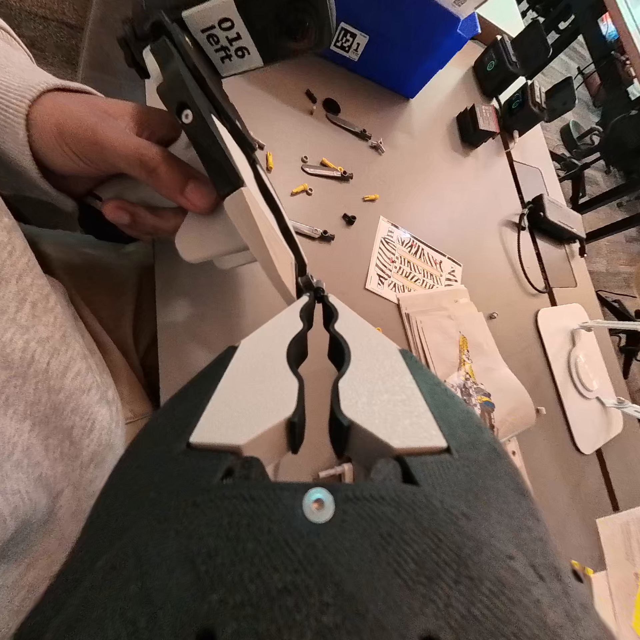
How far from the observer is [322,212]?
0.300m

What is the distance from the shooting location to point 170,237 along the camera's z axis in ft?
0.744

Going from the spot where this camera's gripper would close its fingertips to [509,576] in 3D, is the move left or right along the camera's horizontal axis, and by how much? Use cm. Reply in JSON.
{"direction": "right", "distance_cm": 2.9}

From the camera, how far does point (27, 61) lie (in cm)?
14.9

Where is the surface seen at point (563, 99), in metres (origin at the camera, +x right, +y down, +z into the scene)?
(0.446, -0.403, 0.491)

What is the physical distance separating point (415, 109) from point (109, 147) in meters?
0.446

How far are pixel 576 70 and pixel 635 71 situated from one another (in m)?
3.078

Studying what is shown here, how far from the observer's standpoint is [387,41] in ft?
1.095

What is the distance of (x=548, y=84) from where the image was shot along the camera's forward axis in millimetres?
2633

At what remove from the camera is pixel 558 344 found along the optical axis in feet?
1.419

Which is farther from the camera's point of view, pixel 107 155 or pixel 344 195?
pixel 344 195

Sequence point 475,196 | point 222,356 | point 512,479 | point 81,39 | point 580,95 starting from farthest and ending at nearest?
point 580,95
point 81,39
point 475,196
point 222,356
point 512,479

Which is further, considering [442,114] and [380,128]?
[442,114]

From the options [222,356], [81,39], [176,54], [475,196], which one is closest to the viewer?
[222,356]

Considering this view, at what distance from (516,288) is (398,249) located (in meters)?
0.235

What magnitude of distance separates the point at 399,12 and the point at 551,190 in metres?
0.466

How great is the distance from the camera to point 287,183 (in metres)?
0.288

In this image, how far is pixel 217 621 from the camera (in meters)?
0.038

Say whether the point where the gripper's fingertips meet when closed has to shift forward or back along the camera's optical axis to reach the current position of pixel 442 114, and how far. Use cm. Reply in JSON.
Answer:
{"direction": "forward", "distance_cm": 29.2}

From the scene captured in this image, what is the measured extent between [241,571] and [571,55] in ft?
17.530

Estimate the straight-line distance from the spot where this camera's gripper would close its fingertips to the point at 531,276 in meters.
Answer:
0.468

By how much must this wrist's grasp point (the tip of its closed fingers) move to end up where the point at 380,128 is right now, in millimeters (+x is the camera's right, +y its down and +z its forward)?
(84, -250, 218)

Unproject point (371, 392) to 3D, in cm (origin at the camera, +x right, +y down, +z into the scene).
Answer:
(1.5, 2.1, 7.8)

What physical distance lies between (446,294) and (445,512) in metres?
0.343

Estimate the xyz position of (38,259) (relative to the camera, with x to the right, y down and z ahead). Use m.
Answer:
(-0.228, -0.049, 0.217)

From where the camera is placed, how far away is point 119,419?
0.176m

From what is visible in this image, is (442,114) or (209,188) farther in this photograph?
(442,114)
